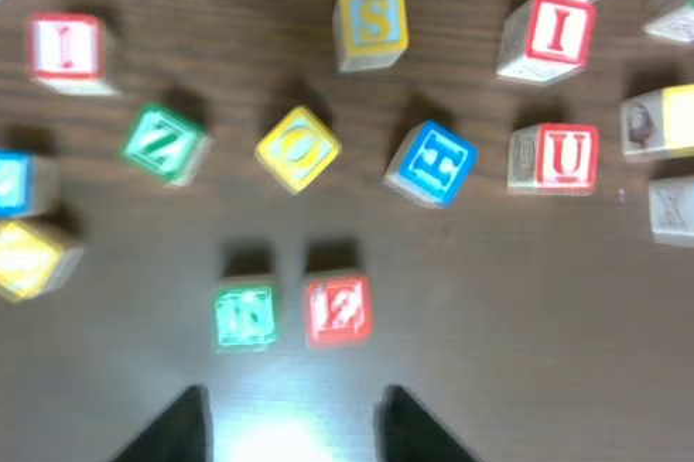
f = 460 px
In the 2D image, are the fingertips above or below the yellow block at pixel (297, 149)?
below
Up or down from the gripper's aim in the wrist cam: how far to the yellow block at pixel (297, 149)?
0.018m up
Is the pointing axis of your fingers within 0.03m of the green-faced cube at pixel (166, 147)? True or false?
false
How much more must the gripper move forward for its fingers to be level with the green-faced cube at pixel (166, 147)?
approximately 0.147m
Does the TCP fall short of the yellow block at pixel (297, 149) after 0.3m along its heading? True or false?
false
